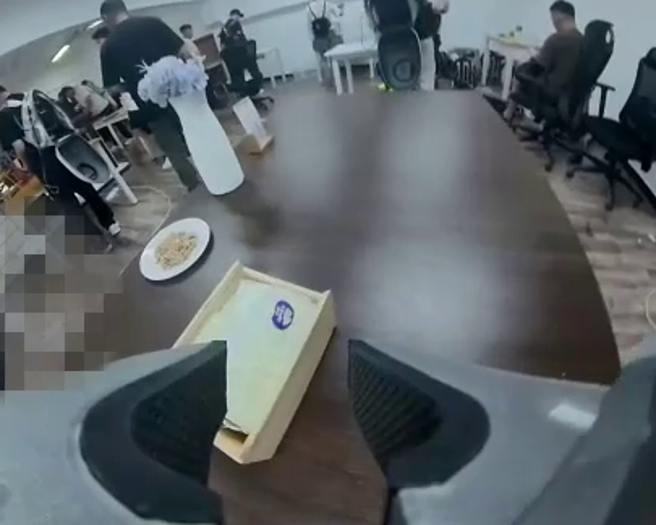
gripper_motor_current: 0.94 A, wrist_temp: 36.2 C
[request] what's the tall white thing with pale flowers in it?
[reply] It's a vase.
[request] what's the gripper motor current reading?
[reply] The gripper motor current is 0.94 A.
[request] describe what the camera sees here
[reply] A gripper is reaching toward a light wooden box on a table that also holds a small plate and some flowers, with several people and office chairs in the background.
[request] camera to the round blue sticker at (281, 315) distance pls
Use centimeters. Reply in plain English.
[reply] From the viewpoint of this photo, the round blue sticker at (281, 315) is 23.4 cm away.
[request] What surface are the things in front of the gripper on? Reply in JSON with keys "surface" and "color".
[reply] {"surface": "table", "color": "dark brown"}
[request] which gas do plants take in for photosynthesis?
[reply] Plants take in carbon dioxide for photosynthesis.
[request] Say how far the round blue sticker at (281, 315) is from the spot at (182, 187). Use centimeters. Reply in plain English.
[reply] Measured point to point, the round blue sticker at (281, 315) and the spot at (182, 187) are 239.1 cm apart.
